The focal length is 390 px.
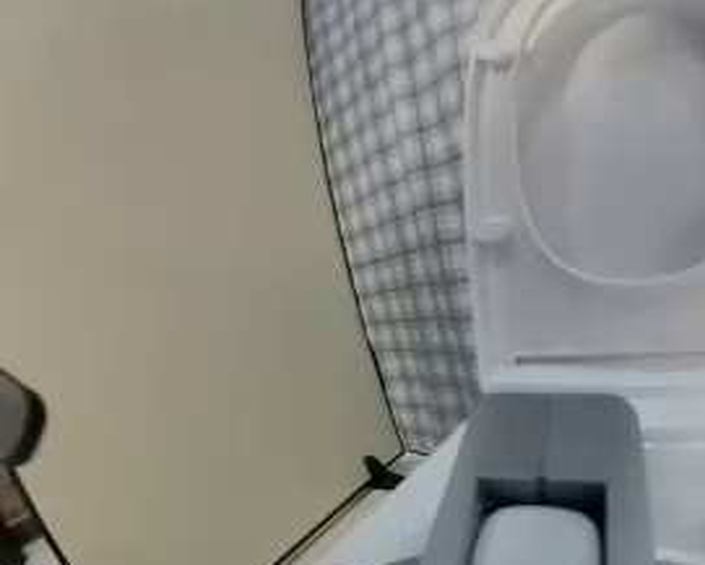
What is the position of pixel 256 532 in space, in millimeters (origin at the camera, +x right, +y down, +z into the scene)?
(-266, 551, 866)

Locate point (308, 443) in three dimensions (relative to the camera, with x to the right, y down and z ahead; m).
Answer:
(-0.132, 0.400, 1.012)

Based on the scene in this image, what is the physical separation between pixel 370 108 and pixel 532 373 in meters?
0.83

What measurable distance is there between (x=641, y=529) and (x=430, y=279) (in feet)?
2.83

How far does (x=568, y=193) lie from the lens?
380 mm

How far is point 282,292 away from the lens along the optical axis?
1068 mm

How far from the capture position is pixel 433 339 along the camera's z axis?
941 mm

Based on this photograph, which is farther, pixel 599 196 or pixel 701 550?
pixel 599 196

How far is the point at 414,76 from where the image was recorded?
2.787 feet

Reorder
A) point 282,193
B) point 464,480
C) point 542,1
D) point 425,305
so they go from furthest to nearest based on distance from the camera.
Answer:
point 282,193, point 425,305, point 542,1, point 464,480

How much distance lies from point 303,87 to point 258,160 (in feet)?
0.92

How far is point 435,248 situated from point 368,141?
0.34m

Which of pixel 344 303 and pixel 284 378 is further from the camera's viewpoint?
pixel 344 303

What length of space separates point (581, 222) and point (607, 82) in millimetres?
158

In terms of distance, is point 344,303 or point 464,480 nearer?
point 464,480

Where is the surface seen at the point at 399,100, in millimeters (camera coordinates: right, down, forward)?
(81, -409, 902)

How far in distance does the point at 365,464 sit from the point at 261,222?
70.1 centimetres

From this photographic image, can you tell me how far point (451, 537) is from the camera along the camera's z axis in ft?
0.24

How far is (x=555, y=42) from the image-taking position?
1.228 feet

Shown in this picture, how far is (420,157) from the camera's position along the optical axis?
0.87 meters

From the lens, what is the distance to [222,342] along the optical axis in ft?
3.12

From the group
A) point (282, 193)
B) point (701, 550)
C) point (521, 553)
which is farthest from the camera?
point (282, 193)

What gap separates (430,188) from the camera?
85.6cm
